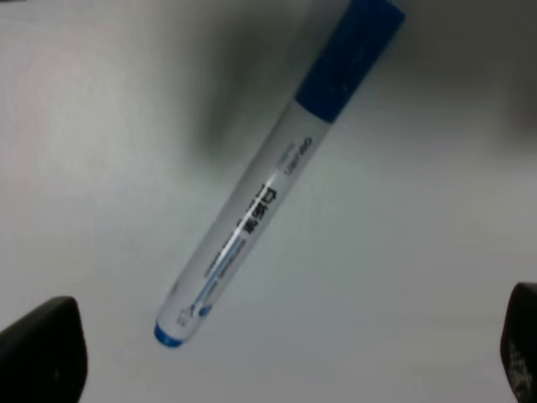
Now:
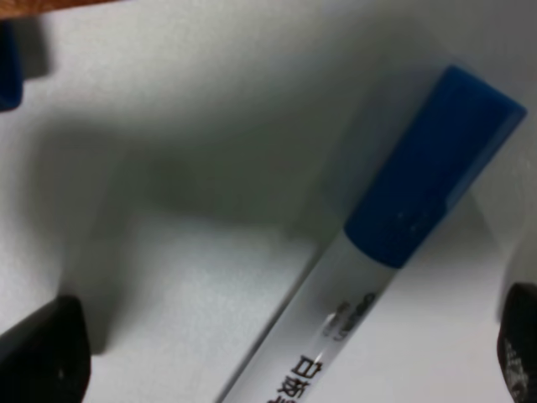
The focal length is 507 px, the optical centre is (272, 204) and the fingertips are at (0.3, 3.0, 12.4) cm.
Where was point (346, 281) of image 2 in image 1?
[294, 129]
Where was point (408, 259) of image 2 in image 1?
[337, 116]
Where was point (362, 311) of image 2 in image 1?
[304, 151]
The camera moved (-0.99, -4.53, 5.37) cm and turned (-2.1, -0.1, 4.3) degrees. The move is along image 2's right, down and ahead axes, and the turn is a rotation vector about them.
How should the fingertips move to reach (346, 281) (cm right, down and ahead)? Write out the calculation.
Same point in image 1: (294, 129)
Lens distortion: small
Corrected for the turn = (294, 129) rotated by (2.1, 0.1, -4.3) degrees = (289, 108)
Disparity in y = 108 − 281 = -173 px
Pixels from centre = 108 − 204 = -96 px
Depth = (focal length × move down − pixels from centre × move ahead) / disparity = (507 × (-4.53) − (-96) × 5.37) / (-173) = (-2296.71 − (-515.52)) / (-173) = -1781.19 / (-173) = 10.3 cm
Right of the camera = (x − centre x) × depth / focal length = (346 − 272) × 10.3 / 507 = 1.5 cm
Down from the camera = (y − centre y) × depth / focal length = (281 − 204) × 10.3 / 507 = 1.6 cm
Offset = (right, down, depth) − fingertips = (1.5, 1.6, 10.3) − (0.3, 3.0, 12.4) = (1.2, -1.4, -2.1) cm
Between the fingers? no
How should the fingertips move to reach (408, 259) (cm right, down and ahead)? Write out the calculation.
Same point in image 1: (337, 116)
Lens distortion: small
Corrected for the turn = (337, 116) rotated by (2.1, 0.1, -4.3) degrees = (331, 92)
Disparity in y = 92 − 259 = -167 px
Pixels from centre = 92 − 204 = -112 px
Depth = (focal length × move down − pixels from centre × move ahead) / disparity = (507 × (-4.53) − (-112) × 5.37) / (-167) = (-2296.71 − (-601.44)) / (-167) = -1695.27 / (-167) = 10.2 cm
Right of the camera = (x − centre x) × depth / focal length = (408 − 272) × 10.2 / 507 = 2.7 cm
Down from the camera = (y − centre y) × depth / focal length = (259 − 204) × 10.2 / 507 = 1.1 cm
Offset = (right, down, depth) − fingertips = (2.7, 1.1, 10.2) − (0.3, 3.0, 12.4) = (2.4, -1.9, -2.2) cm
Between the fingers? no
